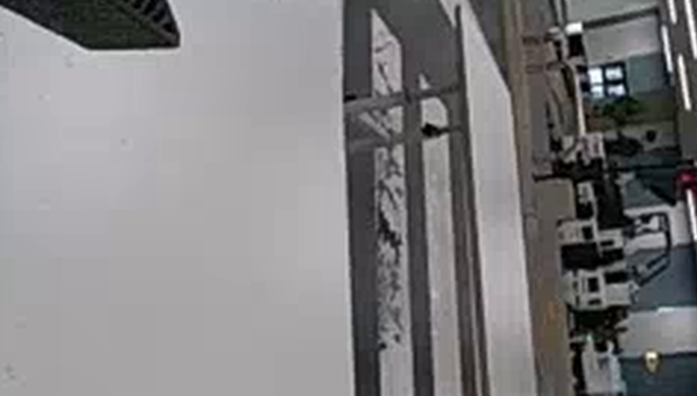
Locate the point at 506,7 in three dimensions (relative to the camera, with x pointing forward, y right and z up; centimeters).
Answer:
(703.0, 175.1, 209.8)

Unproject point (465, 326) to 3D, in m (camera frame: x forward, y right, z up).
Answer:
(3.984, 0.744, -0.816)

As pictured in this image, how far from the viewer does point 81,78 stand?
0.385m

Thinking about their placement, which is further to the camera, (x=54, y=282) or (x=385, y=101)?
(x=385, y=101)

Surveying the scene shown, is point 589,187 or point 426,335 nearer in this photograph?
point 426,335

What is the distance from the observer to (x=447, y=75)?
4431 mm

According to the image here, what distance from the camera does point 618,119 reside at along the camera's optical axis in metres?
11.639

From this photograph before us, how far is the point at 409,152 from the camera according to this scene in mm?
3411

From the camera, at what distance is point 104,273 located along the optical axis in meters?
0.376

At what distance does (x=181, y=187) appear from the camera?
1.477ft

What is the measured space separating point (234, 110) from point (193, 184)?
0.090m

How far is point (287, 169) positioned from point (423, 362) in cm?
274.9

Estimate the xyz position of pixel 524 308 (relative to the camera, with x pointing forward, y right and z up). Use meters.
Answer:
(1.625, 0.459, -0.289)

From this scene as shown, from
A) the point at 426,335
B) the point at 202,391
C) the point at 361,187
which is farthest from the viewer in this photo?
the point at 426,335

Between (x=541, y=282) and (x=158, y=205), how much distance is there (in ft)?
23.088

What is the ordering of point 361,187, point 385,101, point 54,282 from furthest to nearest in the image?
point 361,187
point 385,101
point 54,282

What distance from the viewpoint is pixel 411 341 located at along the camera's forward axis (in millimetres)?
3031

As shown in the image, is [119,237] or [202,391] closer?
[119,237]

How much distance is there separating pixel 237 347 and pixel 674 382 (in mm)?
13088

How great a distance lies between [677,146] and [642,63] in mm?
1664

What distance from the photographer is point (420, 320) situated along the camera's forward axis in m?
3.195

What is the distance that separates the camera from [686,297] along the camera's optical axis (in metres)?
11.417

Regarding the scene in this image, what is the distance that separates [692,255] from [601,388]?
4151 mm
